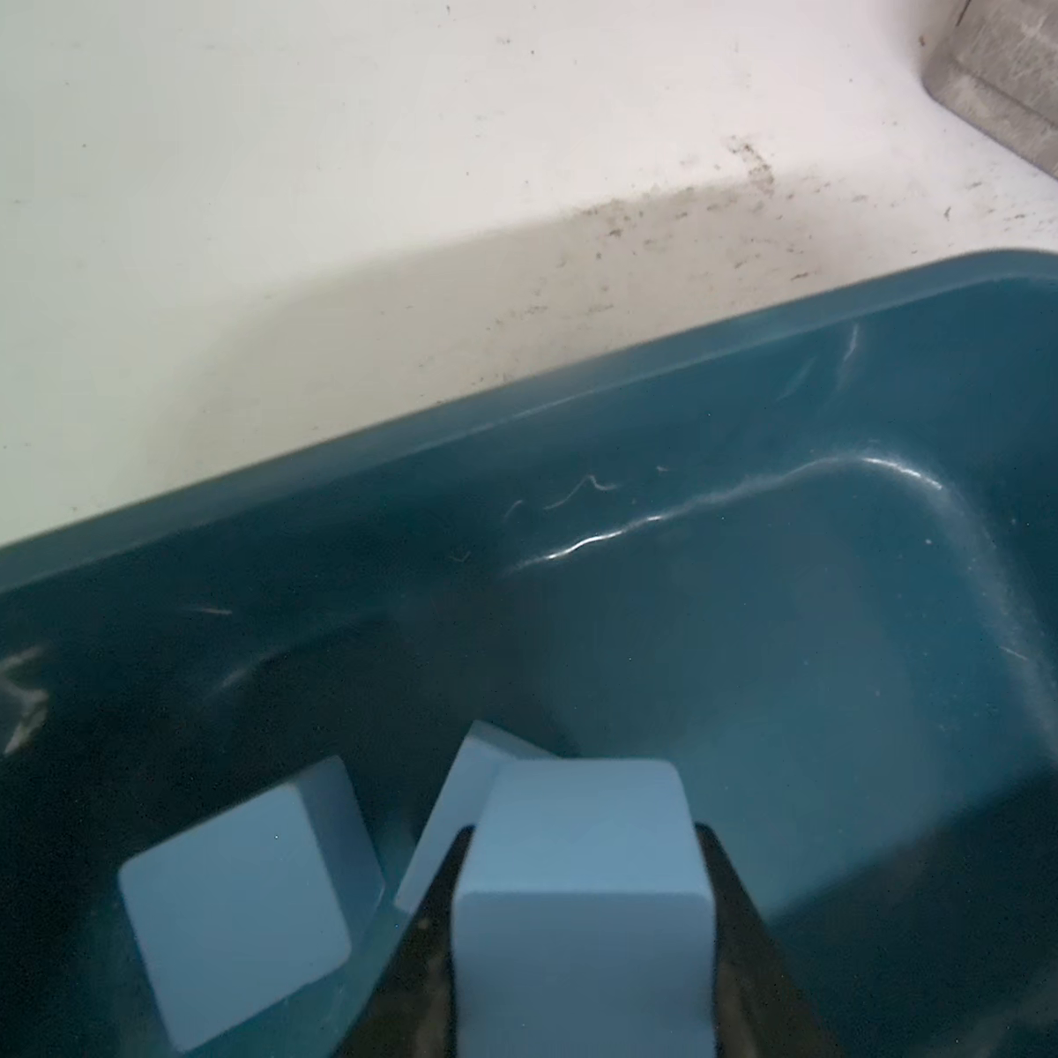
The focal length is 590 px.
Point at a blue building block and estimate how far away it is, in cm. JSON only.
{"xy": [249, 901], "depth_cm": 10.0}
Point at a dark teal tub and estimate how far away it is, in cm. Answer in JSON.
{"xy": [907, 548], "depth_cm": 15.9}
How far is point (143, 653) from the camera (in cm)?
10.6
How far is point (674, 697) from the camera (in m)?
0.144
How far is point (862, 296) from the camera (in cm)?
9.8
